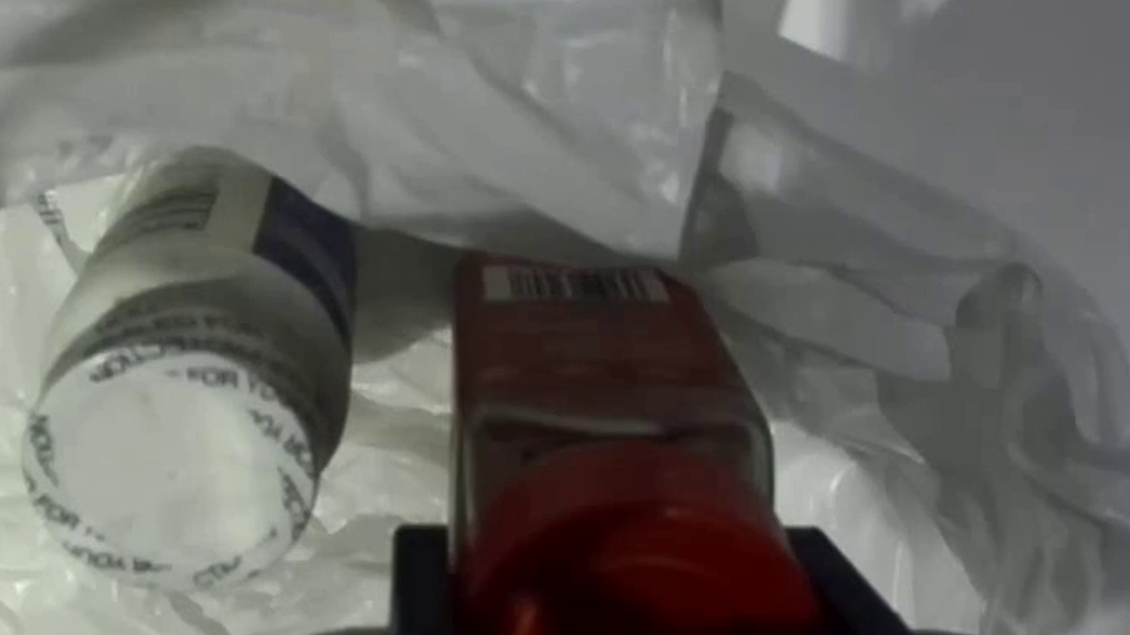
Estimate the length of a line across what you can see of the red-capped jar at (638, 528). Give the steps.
True span ≈ 4.0 cm
Edges: (452, 528), (780, 528)
Apparent span = 780 − 452 = 328 px
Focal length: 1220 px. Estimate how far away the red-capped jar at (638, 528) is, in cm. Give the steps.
Distance from the camera = focal length × true span ÷ apparent span = 1220 × 4.0 ÷ 328 = 14.9 cm
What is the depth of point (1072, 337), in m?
0.191
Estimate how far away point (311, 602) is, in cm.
25.0
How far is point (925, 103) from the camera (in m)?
0.218
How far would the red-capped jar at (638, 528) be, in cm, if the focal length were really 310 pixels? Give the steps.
Distance from the camera = focal length × true span ÷ apparent span = 310 × 4.0 ÷ 328 = 3.8 cm
